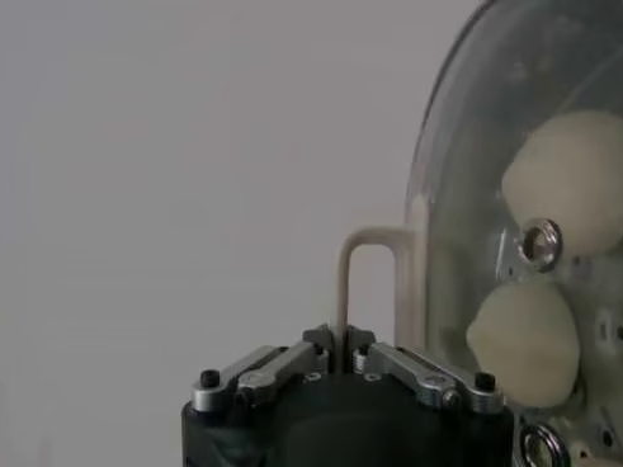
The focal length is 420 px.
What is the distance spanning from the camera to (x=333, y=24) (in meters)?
0.583

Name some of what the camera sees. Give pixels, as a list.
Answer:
- handle [369, 240]
- lid [444, 190]

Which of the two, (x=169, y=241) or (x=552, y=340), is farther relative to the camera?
(x=169, y=241)

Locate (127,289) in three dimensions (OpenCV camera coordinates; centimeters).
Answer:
(-23.8, 7.3, 53.9)

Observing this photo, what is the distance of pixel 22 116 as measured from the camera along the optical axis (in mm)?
554

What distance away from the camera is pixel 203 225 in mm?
547

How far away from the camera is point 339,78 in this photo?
1.890ft

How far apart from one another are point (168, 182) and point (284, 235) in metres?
0.168

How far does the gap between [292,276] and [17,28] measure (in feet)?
1.636

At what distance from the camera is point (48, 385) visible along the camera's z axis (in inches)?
21.01

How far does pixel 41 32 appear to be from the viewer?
1.837 ft

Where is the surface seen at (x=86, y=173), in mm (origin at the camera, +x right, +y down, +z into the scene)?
(-296, -79, 547)

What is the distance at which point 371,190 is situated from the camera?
1.848ft

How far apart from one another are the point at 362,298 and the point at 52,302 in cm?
40.4

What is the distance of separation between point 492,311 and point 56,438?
0.558 meters

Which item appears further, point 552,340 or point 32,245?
point 32,245

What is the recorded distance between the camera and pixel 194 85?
1.841 ft
